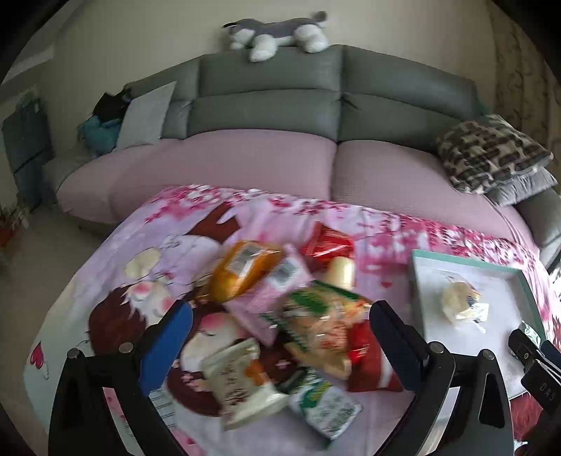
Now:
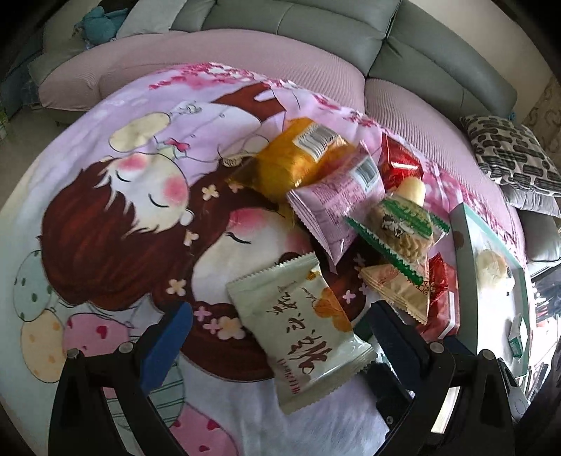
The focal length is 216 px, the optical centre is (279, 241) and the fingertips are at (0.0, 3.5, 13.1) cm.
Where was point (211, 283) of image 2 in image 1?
[192, 360]
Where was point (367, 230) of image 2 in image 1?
[276, 319]
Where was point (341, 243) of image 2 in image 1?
[267, 329]
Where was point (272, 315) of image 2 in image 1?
[221, 377]
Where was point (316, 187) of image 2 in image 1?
[241, 296]
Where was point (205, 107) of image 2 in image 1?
[183, 240]
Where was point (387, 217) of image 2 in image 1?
[288, 308]
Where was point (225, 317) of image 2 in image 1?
[199, 379]
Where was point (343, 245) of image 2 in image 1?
[269, 330]
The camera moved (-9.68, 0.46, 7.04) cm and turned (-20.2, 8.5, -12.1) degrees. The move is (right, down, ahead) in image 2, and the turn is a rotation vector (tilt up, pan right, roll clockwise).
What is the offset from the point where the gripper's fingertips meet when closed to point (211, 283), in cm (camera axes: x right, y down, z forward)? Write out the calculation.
Match in image 1: (192, 360)
Lens distortion: too large to triangulate
Depth by eye ≈ 13.2 cm
Right of the camera ≈ -4.3 cm
Down from the camera ≈ 2.7 cm
Offset = (right, down, depth) - fingertips = (-4.3, 2.7, 13.2) - (0.0, 3.5, 13.1) = (-4.3, -0.8, 0.1) cm
Would the fingertips close on that exact spot? maybe
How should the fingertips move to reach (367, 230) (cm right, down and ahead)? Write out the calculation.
Match in image 1: (276, 319)
Lens distortion: small
With the camera's turn undone = (276, 319) rotated by (20.2, -8.5, 12.1) degrees = (237, 235)
Parallax in x = 237 - 367 = -130 px
Pixels from centre = 237 - 279 = -42 px
Depth = (focal length * move right - pixels from centre * move ahead) / parallax = (216 * (-9.68) - (-42) * 7.04) / (-130) = (-2090.88 - (-295.68)) / (-130) = -1795.2 / (-130) = 13.8 cm
Right of the camera ≈ 6.0 cm
Down from the camera ≈ -0.8 cm
Offset = (right, down, depth) - fingertips = (6.0, -0.8, 13.8) - (0.0, 3.5, 13.1) = (6.0, -4.3, 0.7) cm
Would the fingertips close on that exact spot? no
